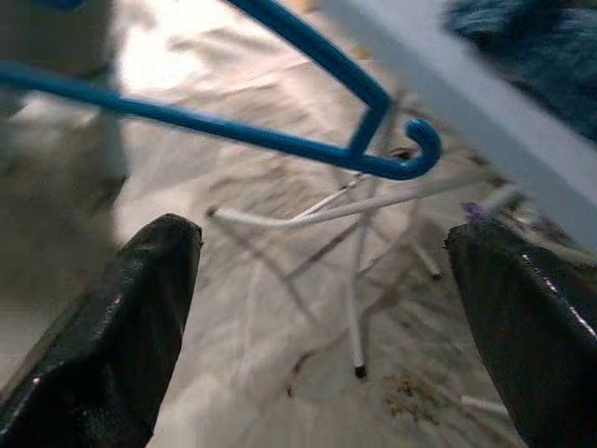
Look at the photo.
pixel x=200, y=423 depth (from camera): 76.6 centimeters.
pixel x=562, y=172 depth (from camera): 34.4 centimeters.
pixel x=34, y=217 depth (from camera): 84.4 centimeters.
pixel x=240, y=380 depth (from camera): 82.0 centimeters.
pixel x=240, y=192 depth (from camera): 109.6 centimeters.
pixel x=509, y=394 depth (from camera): 7.5 centimeters.
